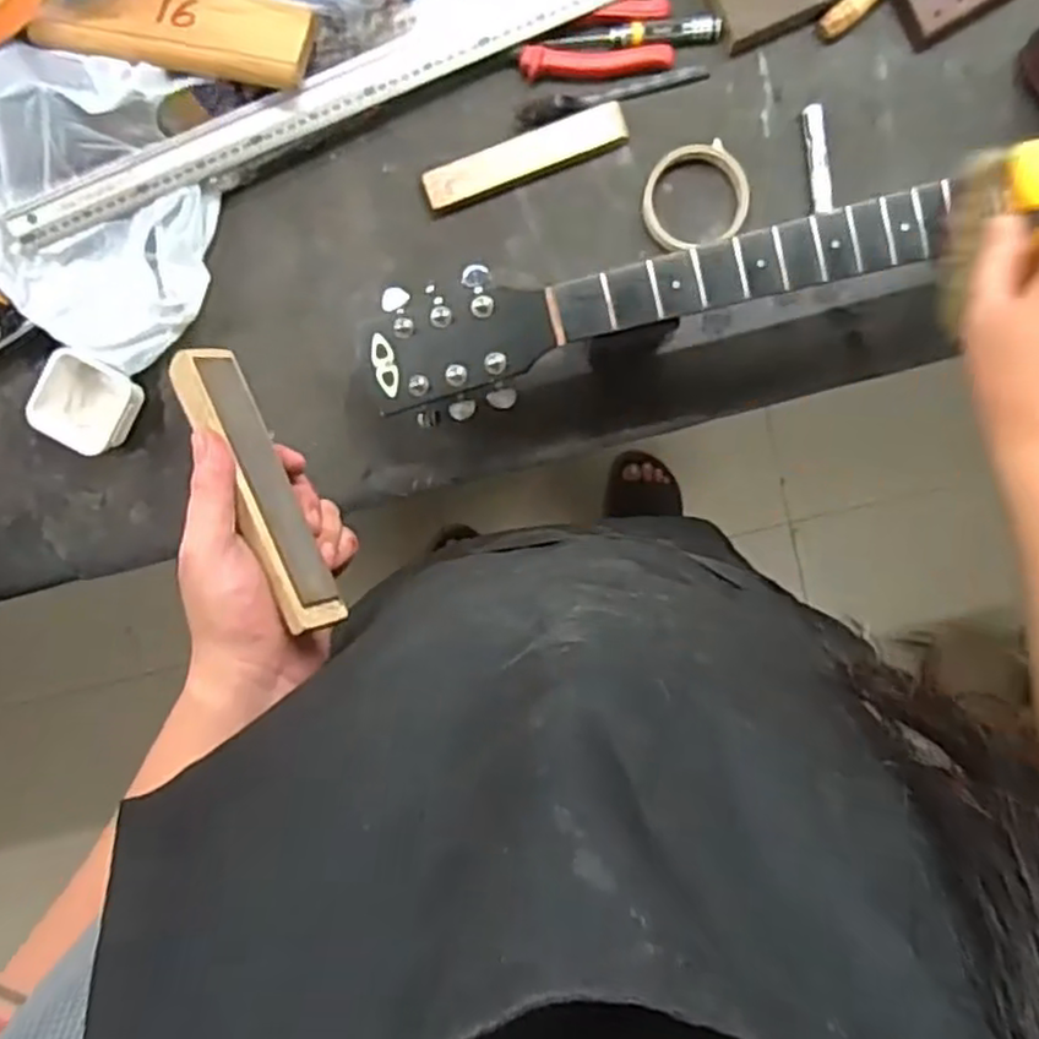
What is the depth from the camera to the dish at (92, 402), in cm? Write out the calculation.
Opposite edges: (37, 381), (131, 428)
True span across the view ≈ 9.0 cm
Span in the image = √((131 - 37)² + (428 - 381)²) = 105 px
Focal length ≈ 840 px
Depth = focal length · true span / span in the image = 840 · 9.0 / 105 = 72.0 cm
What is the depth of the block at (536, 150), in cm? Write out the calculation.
Opposite edges: (424, 196), (625, 119)
True span across the view ≈ 18.0 cm
Span in the image = √((625 - 424)² + (196 - 119)²) = 215 px
Depth = focal length · true span / span in the image = 840 · 18.0 / 215 = 70.3 cm
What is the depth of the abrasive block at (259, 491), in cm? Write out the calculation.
Opposite edges: (193, 349), (320, 630)
True span across the view ≈ 17.7 cm
Span in the image = √((320 - 193)² + (630 - 349)²) = 308 px
Depth = focal length · true span / span in the image = 840 · 17.7 / 308 = 48.3 cm
